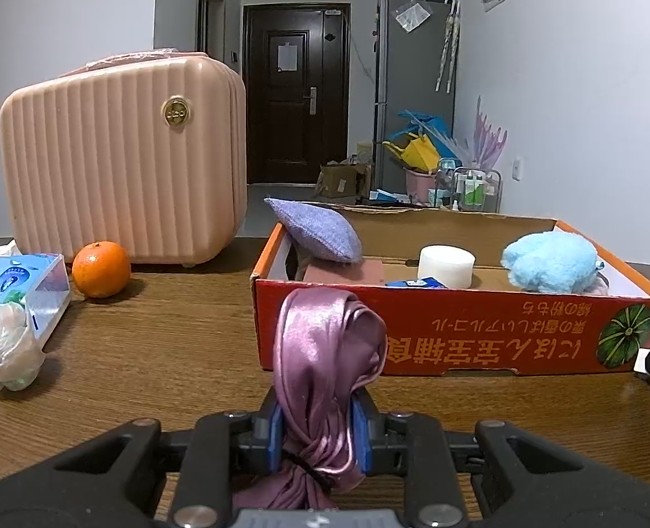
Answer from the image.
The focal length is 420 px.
(1) At which pixel can you see a bunched mauve satin cloth, and how far away, in centimeters?
Solution: (325,360), 12.5 cm
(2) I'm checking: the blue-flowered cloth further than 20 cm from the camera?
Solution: I can't answer that: there isn't a blue-flowered cloth in the photo.
(3) Estimate how far from the lens point (181,12) is. In centimeters, please. Reply in plain English.
Solution: From the lens, point (181,12) is about 257.6 cm away.
